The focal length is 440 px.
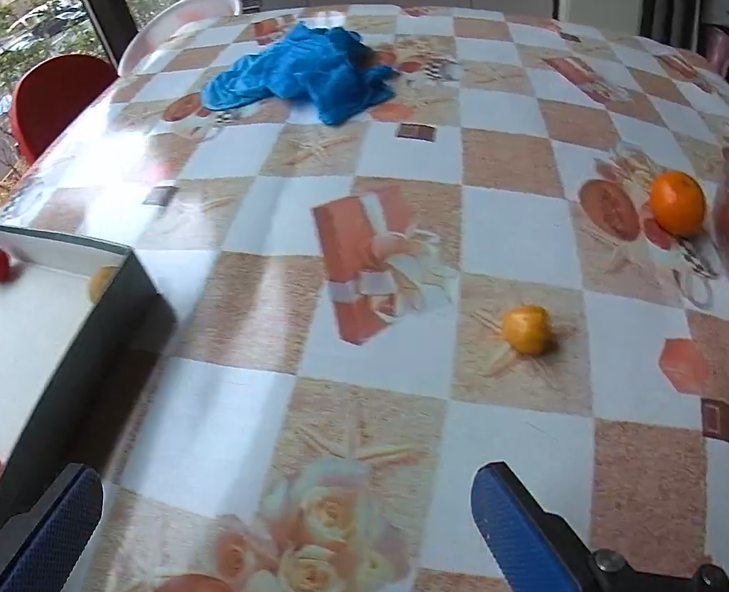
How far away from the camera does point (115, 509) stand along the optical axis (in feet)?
0.477

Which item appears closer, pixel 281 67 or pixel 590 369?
pixel 590 369

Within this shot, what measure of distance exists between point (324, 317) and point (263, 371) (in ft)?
0.120

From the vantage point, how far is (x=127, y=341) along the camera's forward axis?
196 millimetres

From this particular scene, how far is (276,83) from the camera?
0.318 meters

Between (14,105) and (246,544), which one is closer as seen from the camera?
(246,544)

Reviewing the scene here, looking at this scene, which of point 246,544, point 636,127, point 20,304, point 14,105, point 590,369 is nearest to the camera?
point 246,544

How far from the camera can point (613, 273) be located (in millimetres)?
204

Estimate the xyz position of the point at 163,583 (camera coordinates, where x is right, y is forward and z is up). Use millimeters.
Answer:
(-72, 128, -109)

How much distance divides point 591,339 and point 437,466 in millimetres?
93

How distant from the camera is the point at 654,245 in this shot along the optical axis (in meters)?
0.216

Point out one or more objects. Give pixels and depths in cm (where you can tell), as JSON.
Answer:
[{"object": "small yellow fruit", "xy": [528, 329], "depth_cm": 17.2}, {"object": "checkered table", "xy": [512, 441], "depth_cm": 15.8}, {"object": "orange", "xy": [677, 203]}]

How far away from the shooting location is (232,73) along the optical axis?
343mm

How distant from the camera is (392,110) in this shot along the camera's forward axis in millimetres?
305

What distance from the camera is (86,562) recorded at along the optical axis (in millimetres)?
130

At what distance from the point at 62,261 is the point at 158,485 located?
15.7 centimetres

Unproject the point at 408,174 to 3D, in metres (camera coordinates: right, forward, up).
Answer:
(0.028, 0.256, 0.072)

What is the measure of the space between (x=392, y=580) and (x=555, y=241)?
0.179 meters
